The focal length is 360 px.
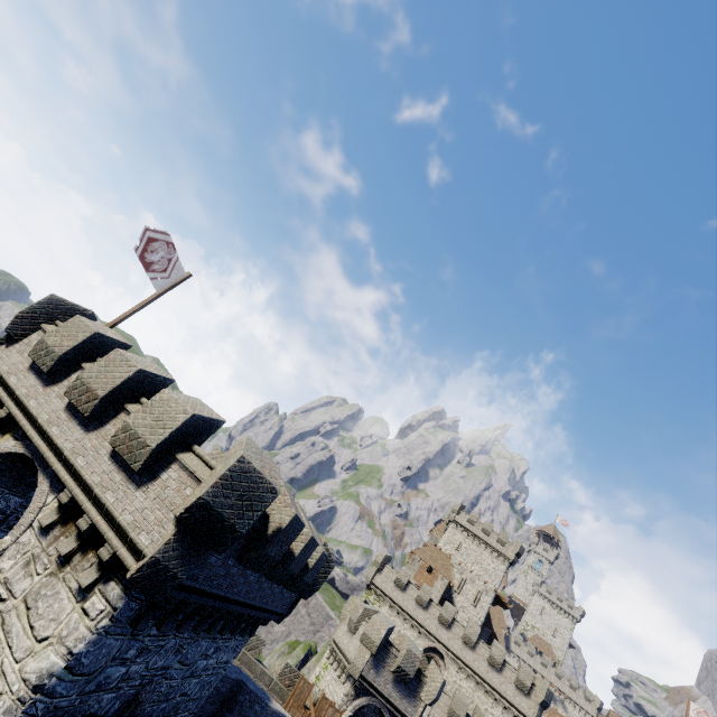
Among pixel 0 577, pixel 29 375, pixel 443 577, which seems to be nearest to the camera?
pixel 0 577

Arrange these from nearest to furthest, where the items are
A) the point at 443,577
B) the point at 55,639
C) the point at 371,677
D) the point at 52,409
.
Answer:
the point at 55,639 → the point at 52,409 → the point at 371,677 → the point at 443,577

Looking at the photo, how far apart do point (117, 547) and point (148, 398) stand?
14.2 feet

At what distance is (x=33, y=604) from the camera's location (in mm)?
7531

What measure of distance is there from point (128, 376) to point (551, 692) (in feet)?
166

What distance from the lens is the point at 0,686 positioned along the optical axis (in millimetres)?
6730

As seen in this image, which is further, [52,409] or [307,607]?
[307,607]

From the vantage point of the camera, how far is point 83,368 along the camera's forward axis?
10883 millimetres

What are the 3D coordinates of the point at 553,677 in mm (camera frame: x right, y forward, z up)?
(42296, 77562, -68958)

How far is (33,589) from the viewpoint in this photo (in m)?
7.70

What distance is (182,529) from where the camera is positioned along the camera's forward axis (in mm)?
7695

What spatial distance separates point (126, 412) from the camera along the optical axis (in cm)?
981

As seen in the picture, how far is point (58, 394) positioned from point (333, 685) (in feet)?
88.8

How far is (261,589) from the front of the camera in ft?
38.9

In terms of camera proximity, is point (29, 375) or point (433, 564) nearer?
point (29, 375)

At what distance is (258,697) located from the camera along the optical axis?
1841 cm

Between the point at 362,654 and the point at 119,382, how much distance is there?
994 inches

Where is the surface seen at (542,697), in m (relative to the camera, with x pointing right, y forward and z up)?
(18.60, 36.19, -34.21)

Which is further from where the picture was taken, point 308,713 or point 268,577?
point 308,713

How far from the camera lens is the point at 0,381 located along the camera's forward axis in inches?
432

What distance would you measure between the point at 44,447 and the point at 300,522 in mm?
7104

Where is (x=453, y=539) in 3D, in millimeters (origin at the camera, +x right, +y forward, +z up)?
(15184, 57500, -29020)

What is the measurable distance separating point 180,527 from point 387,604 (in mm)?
44068
